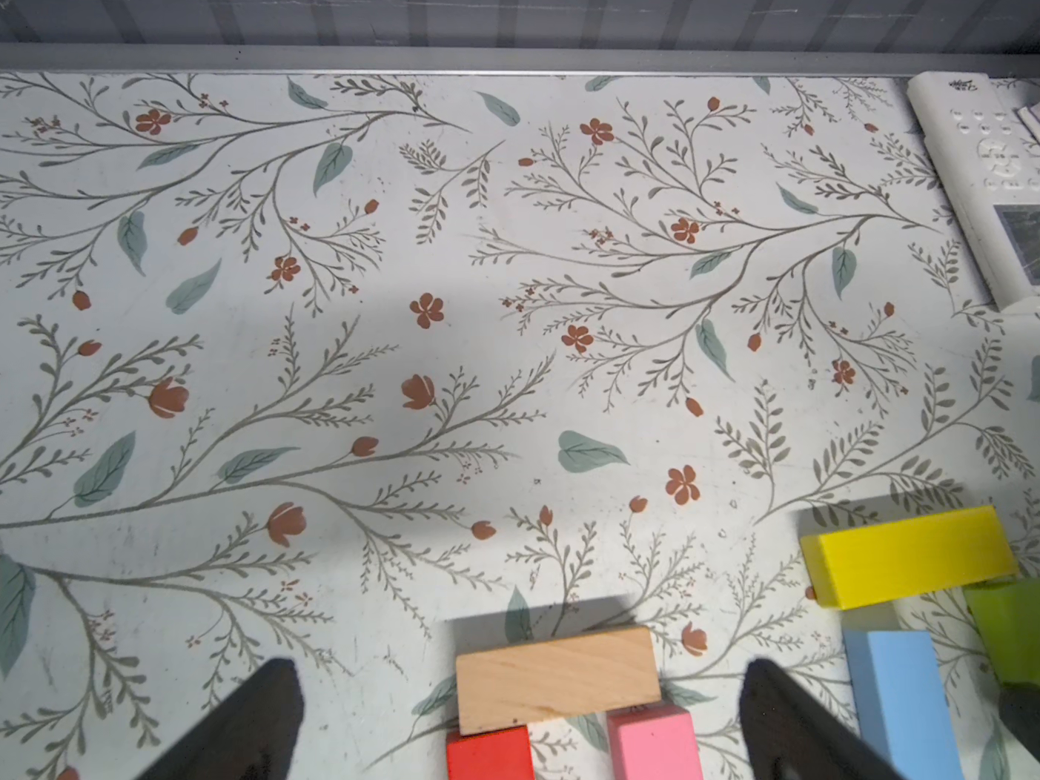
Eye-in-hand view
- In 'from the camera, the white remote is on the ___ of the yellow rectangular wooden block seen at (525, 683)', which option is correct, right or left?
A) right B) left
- A
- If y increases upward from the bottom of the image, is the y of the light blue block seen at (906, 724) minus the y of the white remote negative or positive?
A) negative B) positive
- A
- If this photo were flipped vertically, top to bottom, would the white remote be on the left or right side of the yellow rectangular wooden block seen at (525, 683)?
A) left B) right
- B
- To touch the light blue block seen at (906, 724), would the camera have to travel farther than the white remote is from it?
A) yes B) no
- B
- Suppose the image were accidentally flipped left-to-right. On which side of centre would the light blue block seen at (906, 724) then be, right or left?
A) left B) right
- A
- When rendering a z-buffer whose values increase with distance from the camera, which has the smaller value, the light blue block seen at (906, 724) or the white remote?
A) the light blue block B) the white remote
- A
